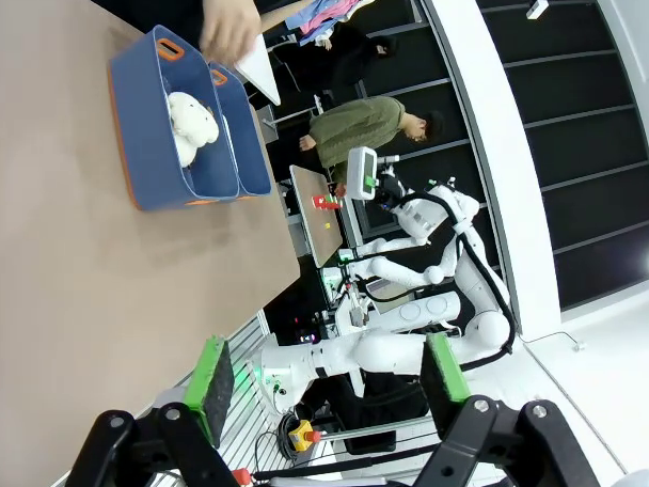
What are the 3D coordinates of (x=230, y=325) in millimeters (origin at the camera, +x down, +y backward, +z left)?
(152, -697, 176)

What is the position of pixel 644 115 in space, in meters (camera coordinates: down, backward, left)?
(-1.596, -3.432, -3.969)

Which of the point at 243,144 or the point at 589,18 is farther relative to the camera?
the point at 589,18

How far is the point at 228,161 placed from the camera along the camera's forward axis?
0.661 m

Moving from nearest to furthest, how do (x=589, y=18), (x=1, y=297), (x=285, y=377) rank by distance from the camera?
(x=1, y=297), (x=285, y=377), (x=589, y=18)

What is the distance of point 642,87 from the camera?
10.666 feet

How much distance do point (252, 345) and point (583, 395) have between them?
318.3cm

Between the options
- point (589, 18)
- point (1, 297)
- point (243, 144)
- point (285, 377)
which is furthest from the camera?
point (589, 18)

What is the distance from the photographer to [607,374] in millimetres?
2801

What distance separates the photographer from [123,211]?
0.476 m

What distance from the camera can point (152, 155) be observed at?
18.83 inches

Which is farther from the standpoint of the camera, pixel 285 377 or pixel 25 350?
pixel 285 377

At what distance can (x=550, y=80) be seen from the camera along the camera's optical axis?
12.309 ft

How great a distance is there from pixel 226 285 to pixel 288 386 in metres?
0.486

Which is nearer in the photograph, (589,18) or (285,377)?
(285,377)

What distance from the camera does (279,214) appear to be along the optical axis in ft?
3.909

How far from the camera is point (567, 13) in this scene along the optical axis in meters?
3.516

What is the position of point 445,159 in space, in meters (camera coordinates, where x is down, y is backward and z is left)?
(-1.018, -4.469, -1.467)

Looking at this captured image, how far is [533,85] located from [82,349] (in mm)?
4799

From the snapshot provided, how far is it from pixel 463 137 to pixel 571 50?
1.855 m

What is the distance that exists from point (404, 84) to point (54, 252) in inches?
179.61

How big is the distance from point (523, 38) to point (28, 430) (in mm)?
5066

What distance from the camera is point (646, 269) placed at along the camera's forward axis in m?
3.905
